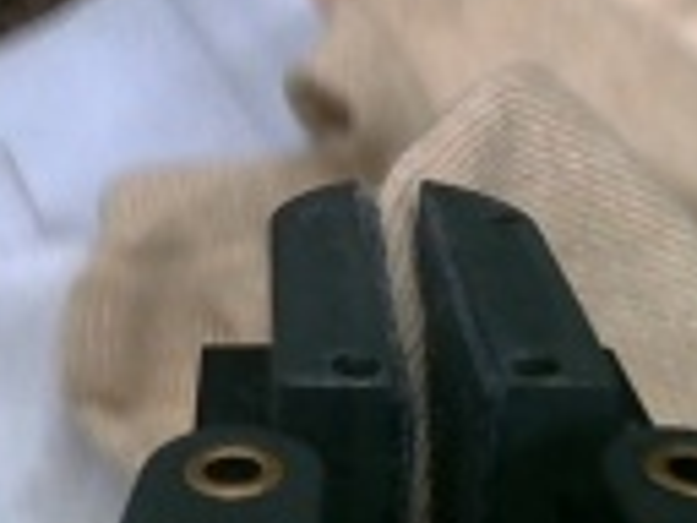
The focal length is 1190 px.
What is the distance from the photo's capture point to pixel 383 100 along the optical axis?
159mm

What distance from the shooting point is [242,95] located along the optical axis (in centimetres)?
19.5

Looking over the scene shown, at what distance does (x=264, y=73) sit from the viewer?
7.64 inches

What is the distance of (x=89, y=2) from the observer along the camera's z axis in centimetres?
20.3

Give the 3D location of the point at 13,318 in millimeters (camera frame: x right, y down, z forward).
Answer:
(-40, 7, 140)

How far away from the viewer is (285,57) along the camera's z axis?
0.632 ft

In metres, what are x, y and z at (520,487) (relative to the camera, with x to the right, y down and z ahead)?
(0.011, 0.015, 0.080)

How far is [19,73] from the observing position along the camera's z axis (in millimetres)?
197

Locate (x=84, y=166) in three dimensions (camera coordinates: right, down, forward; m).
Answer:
(-0.043, -0.016, 0.190)

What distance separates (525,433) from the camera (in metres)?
0.079

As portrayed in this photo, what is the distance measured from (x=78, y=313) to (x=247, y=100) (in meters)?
0.070

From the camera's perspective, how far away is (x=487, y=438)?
3.13 inches

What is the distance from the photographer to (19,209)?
0.165m
